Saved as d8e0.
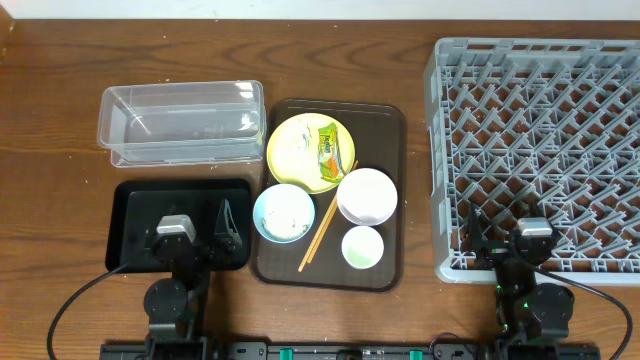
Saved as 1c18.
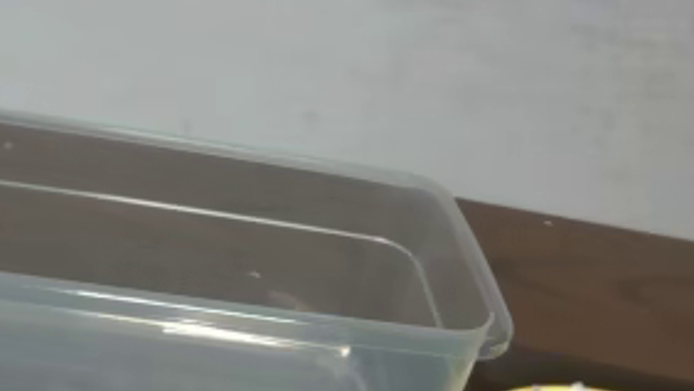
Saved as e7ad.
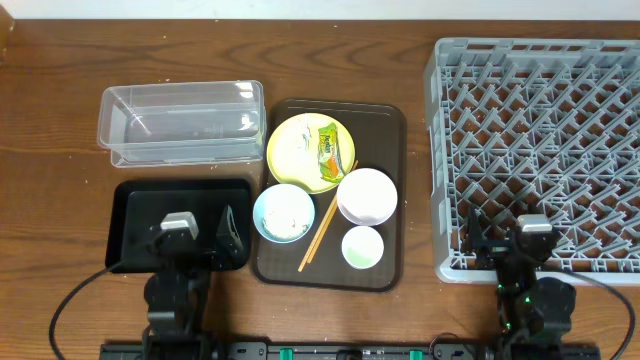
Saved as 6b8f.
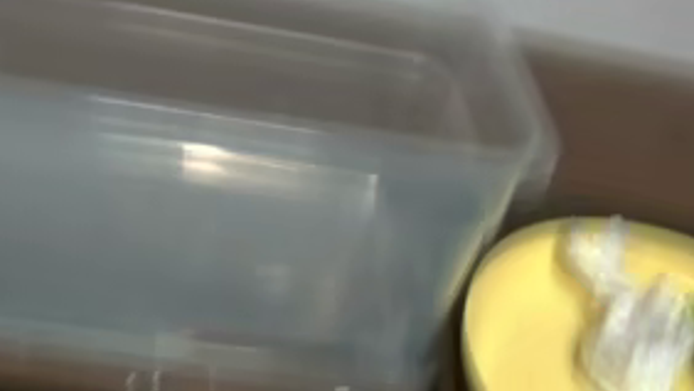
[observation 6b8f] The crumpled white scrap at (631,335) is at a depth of 32.3 cm.
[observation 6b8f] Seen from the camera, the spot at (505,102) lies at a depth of 28.4 cm.
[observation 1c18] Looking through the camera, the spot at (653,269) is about 59.8 cm away.
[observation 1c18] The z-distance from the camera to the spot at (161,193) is 36.5 cm.
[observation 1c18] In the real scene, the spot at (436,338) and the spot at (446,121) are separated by 37.0 cm, point to point.
